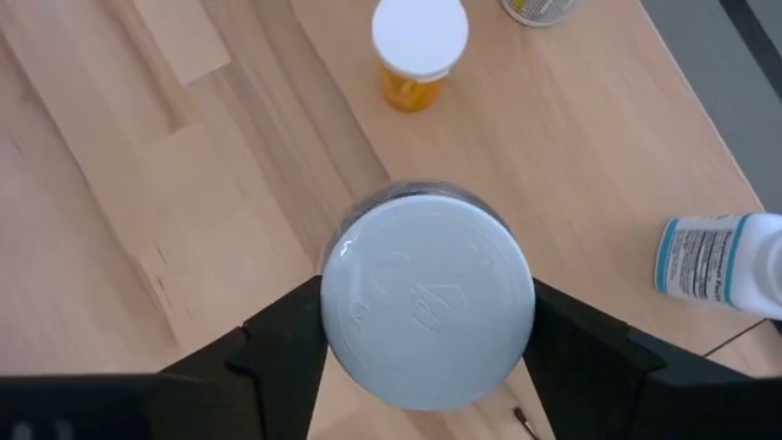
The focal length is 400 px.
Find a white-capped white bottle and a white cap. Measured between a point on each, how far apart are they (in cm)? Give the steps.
White-capped white bottle: pixel (717, 267), depth ≈ 20.0 cm
White cap: pixel (419, 26), depth ≈ 18.5 cm
Offset in the image plane ≈ 19.1 cm
Depth offset = 20.0 − 18.5 = 1.5 cm
Straight-line distance = √(offset in the image plane² + depth offset²) = √(19.1² + 1.5²) = 19.2 cm
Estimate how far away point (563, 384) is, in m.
0.08
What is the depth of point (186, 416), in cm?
4.2
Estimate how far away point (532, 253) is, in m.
0.25
